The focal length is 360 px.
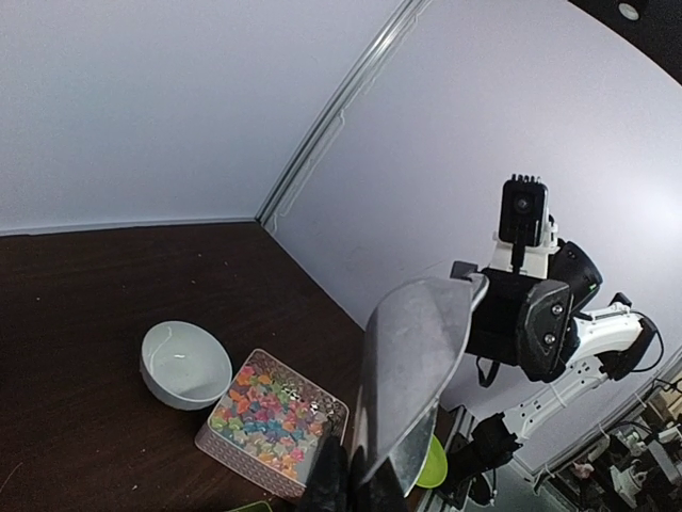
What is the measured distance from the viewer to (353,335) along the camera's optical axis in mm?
786

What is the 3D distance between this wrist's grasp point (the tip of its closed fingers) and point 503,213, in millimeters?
224

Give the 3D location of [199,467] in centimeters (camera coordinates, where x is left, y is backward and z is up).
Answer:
(17.7, -35.1, -23.6)

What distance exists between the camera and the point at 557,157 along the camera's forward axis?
0.650 metres

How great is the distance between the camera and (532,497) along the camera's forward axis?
2.129 ft

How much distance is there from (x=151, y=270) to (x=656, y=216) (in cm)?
98.9

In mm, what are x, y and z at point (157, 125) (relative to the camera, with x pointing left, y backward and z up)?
(330, -522, 240)

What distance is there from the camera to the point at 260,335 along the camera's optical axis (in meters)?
0.607

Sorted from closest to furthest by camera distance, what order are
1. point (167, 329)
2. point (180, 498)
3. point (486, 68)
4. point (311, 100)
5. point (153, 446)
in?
point (180, 498) < point (153, 446) < point (167, 329) < point (486, 68) < point (311, 100)

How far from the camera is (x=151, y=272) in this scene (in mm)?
548

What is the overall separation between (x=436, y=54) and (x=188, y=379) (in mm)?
830

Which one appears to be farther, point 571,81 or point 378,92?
point 378,92

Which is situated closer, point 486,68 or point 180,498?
point 180,498

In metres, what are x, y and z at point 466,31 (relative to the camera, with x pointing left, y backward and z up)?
(-0.272, -0.691, 0.550)

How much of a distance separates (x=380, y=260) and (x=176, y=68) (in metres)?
0.610

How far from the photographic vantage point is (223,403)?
434 mm

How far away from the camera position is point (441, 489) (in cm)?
53.5

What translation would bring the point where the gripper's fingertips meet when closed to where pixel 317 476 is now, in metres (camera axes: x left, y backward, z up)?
(0.009, 0.022, 0.006)

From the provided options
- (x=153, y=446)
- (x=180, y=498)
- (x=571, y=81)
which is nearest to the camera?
(x=180, y=498)

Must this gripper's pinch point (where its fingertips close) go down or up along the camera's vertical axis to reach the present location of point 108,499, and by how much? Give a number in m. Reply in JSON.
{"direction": "down", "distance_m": 0.182}

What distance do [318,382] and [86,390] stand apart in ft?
1.240

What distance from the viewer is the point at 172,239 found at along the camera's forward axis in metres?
0.649

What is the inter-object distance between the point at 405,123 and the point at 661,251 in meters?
0.651

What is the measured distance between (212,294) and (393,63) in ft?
2.217

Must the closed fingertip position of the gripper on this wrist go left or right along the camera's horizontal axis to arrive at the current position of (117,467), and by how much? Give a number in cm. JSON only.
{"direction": "left", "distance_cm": 24.9}

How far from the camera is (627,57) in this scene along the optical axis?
53.1 centimetres

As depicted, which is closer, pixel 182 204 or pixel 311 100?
pixel 182 204
